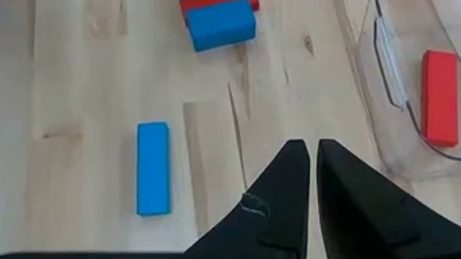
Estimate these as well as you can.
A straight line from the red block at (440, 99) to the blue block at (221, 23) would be 8.3 inches long.
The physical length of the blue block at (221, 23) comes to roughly 2.3 inches.
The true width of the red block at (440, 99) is 1.3 inches.
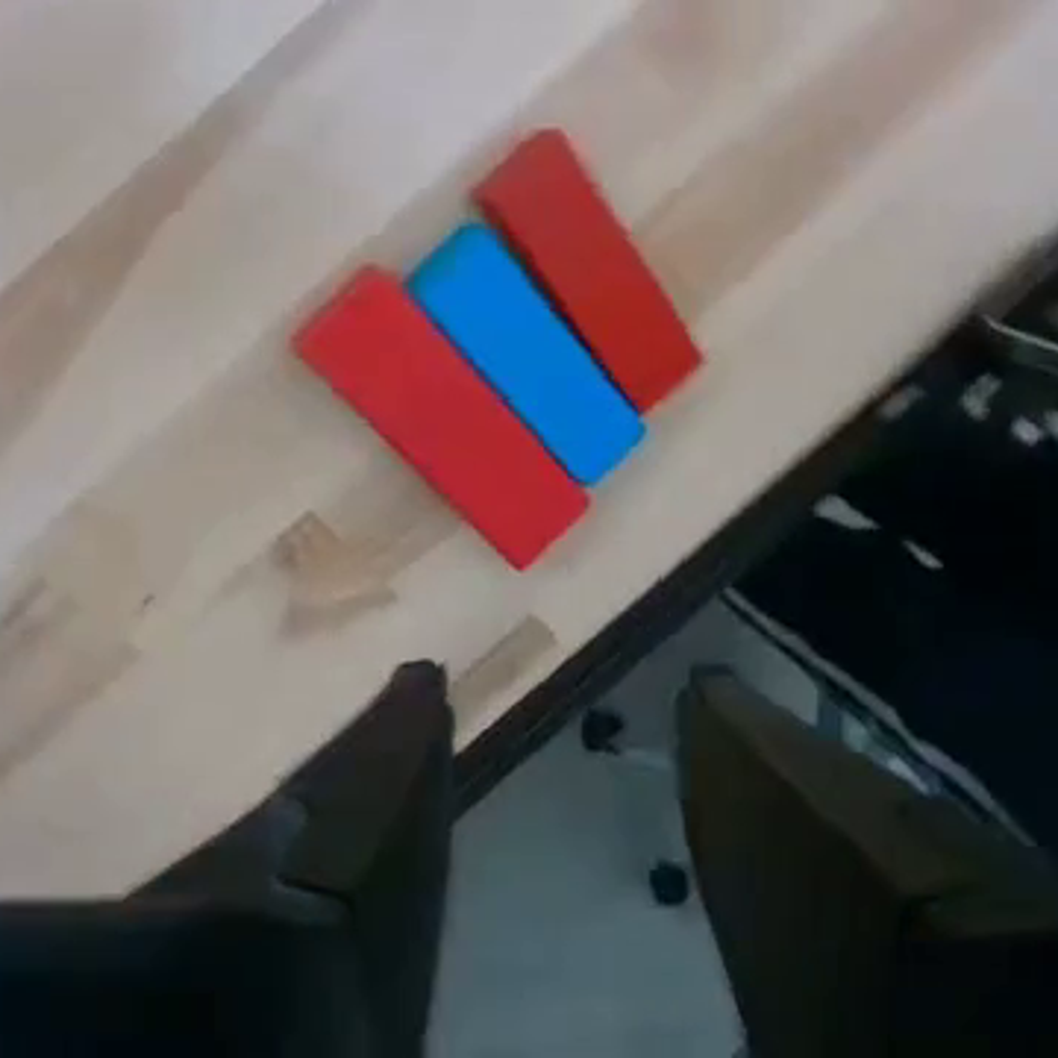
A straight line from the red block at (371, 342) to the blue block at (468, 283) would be 1.1 inches long.
